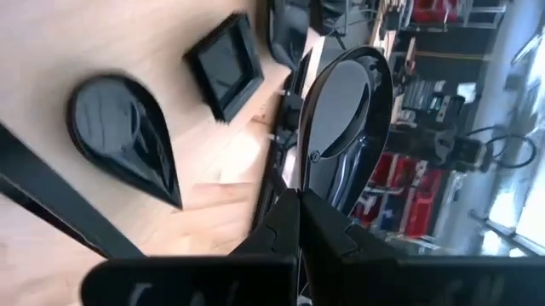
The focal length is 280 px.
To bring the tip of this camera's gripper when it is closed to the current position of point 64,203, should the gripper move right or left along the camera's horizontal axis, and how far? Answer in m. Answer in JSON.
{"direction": "left", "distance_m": 0.104}

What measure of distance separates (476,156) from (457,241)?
417.5 cm

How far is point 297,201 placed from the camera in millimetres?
93

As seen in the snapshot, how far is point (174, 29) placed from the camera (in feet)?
0.609

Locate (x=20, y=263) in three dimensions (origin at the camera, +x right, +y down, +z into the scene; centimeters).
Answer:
(-25.0, 10.7, 26.9)

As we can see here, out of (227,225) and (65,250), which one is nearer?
(65,250)

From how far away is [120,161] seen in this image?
0.507 ft

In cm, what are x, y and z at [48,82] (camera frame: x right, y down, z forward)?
(-11.0, -3.6, 13.3)

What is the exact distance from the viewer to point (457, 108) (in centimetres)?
51.2

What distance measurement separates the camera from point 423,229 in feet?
12.574

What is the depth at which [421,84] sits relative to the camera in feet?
13.466

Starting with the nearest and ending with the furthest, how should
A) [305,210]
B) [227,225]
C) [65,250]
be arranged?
[305,210]
[65,250]
[227,225]

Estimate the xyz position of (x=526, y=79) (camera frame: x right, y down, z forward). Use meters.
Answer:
(3.343, -1.014, 3.622)

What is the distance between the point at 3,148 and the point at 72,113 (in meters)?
0.036

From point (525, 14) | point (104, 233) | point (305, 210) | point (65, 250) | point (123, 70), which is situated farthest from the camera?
point (525, 14)

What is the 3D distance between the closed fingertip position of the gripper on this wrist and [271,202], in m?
0.598

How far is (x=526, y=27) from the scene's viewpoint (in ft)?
11.737

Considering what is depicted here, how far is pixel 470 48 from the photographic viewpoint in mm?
3831

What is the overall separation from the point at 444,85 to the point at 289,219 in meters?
4.754

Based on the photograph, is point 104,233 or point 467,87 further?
point 467,87

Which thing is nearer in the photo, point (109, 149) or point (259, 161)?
point (109, 149)

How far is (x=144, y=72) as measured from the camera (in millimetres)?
175

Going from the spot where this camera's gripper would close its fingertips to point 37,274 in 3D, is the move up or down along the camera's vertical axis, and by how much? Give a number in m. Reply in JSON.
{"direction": "down", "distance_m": 0.105}

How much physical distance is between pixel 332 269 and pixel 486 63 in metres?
4.929

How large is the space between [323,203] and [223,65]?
0.509ft

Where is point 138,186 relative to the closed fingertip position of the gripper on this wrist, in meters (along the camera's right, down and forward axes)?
(-0.093, 0.000, 0.058)

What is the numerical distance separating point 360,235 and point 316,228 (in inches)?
0.49
